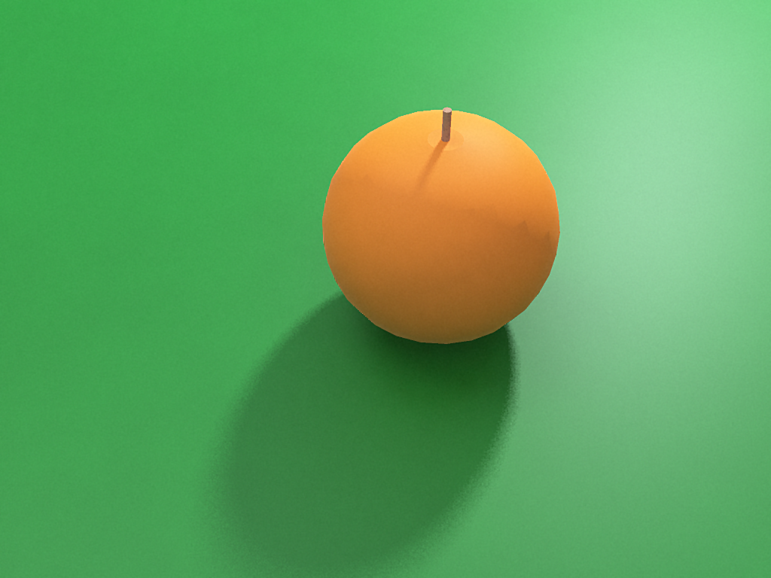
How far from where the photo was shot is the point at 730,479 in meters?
0.30

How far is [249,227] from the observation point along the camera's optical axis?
0.37m

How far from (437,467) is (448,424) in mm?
16

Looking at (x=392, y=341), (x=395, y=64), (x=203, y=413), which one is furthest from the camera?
(x=395, y=64)

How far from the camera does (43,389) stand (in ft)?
1.04

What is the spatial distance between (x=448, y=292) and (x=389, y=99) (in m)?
0.16

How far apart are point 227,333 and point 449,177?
9.4 centimetres

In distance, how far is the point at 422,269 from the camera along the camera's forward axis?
288 mm

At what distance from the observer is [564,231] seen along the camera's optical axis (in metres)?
0.37

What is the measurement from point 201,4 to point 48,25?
0.07m

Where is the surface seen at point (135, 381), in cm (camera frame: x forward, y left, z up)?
(32.0, 7.7, -2.9)

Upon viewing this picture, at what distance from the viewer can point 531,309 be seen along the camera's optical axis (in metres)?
0.34

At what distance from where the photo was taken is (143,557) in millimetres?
277

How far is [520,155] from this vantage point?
0.30m

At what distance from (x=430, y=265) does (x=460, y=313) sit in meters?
0.02

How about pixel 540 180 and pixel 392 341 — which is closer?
pixel 540 180

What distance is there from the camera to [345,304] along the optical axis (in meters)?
0.34

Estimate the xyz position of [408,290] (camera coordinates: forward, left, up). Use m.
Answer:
(0.292, -0.006, 0.000)

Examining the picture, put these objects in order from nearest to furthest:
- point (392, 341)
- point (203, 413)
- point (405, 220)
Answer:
point (405, 220) < point (203, 413) < point (392, 341)

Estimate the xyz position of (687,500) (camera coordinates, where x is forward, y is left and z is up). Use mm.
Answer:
(291, -85, -59)

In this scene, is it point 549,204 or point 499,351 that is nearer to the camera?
point 549,204

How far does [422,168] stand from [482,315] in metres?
0.05
